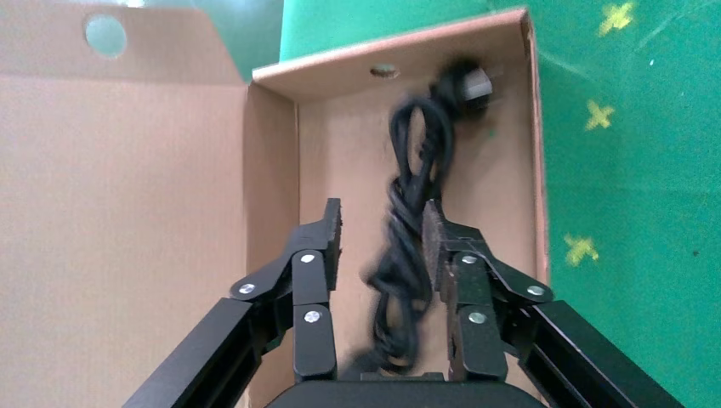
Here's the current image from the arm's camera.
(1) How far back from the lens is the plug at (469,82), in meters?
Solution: 0.201 meters
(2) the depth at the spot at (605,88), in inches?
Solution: 7.5 inches
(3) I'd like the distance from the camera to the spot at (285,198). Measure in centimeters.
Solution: 26.9 centimeters
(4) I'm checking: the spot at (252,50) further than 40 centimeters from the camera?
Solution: no
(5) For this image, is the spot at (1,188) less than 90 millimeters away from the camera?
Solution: no
